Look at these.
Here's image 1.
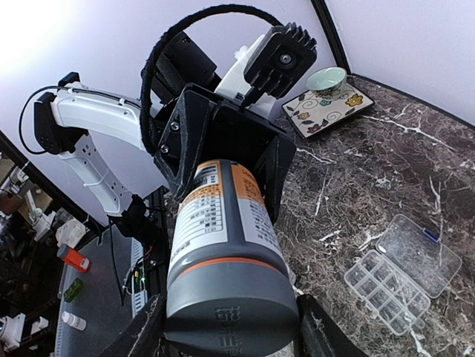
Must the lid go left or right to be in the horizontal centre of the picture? left
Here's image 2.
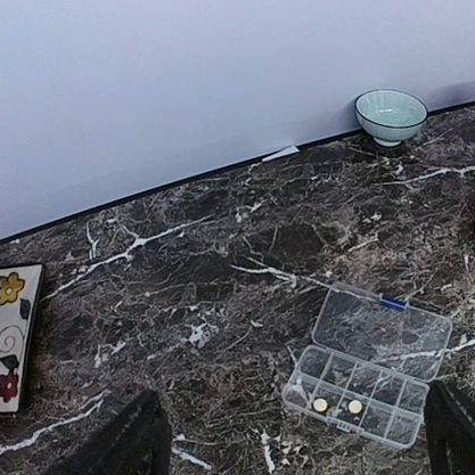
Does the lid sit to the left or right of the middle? right
